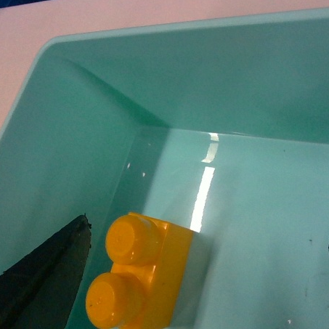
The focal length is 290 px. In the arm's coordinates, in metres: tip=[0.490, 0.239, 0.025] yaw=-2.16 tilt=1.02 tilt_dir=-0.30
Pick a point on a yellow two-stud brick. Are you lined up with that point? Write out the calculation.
Yellow two-stud brick: at (141, 270)
Spot straight below the gripper: (261, 259)
Gap right in the image ≈ -0.059 m
Gap up in the image ≈ -0.008 m
Image right, in the arm's axes = (cos(yaw), sin(yaw)) = (cos(-2.16), sin(-2.16)) = (-0.556, -0.831)
Image up, in the arm's axes = (-sin(yaw), cos(yaw)) = (0.831, -0.556)
Move = gap right * image right + gap up * image up = -0.059 * (-0.556, -0.831) + (-0.008) * (0.831, -0.556) = (0.026, 0.053) m
New position = tip + move = (0.490, 0.239) + (0.026, 0.053) = (0.516, 0.292) m
Length of the move = sqrt(0.026^2 + 0.053^2) = 0.059 m
Lined up (within 0.02 m)? 0.059 >= 0.02, so no
